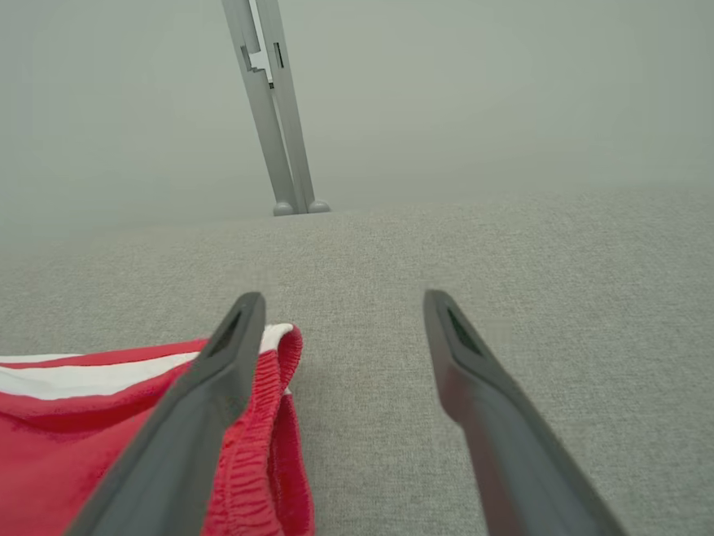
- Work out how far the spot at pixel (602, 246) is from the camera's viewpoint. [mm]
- 326 millimeters
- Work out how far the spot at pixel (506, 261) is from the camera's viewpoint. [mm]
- 319 millimeters
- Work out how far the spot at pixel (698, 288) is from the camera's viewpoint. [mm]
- 279 millimeters
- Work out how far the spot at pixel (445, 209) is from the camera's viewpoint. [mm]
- 412 millimeters
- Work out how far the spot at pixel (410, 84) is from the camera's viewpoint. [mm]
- 615 millimeters
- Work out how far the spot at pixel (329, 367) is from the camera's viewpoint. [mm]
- 247 millimeters
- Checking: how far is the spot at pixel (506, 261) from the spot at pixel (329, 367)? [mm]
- 165 millimeters
